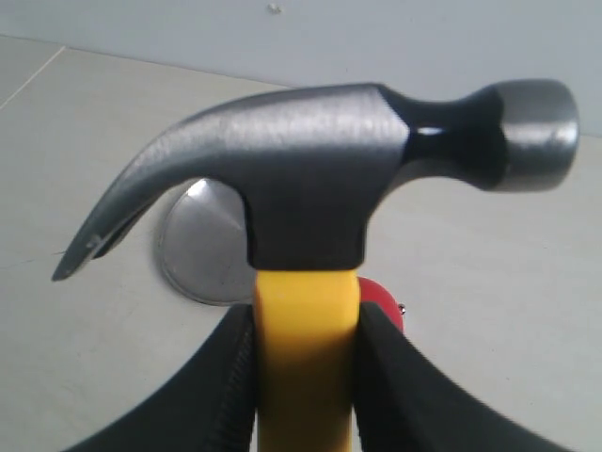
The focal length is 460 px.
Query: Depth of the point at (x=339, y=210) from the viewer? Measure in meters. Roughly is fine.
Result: Close to 0.10 meters.
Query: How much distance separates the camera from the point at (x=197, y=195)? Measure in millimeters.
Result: Close to 623 millimeters.
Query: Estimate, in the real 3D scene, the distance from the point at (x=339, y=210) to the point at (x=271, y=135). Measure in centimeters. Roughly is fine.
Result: Around 2 centimeters.
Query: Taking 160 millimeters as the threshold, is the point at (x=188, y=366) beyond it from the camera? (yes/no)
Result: no
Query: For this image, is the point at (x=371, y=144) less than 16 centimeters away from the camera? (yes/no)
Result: yes
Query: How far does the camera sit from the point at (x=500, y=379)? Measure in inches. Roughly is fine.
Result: About 16 inches.
